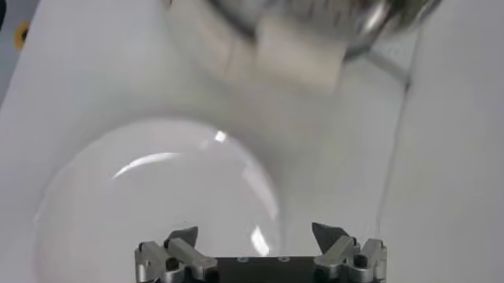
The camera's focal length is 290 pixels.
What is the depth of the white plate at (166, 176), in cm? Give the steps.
Real span: about 29.6 cm
Opposite edges: (36, 260), (259, 164)
Span in the image = sqrt((259 - 36)^2 + (260 - 164)^2) = 243 px
Depth = focal length * real span / span in the image = 290 * 29.6 / 243 = 35.3 cm
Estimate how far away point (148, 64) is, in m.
0.387
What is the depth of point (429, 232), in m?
0.445
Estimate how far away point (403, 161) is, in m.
0.525
